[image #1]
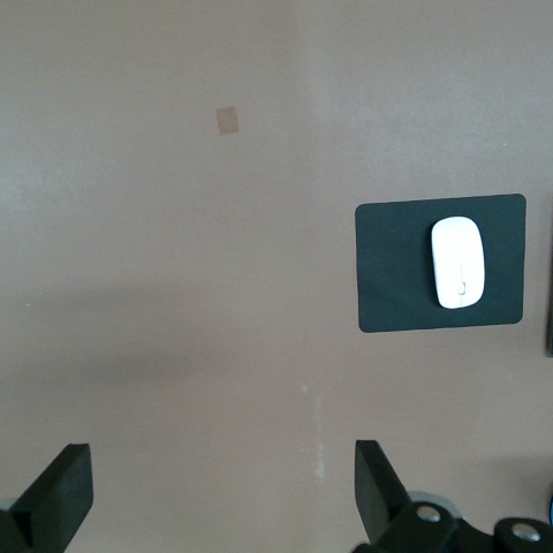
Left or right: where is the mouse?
right

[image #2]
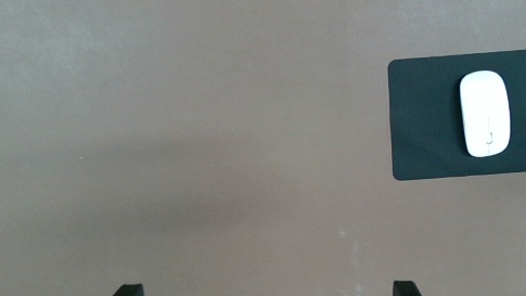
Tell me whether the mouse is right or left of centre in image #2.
right

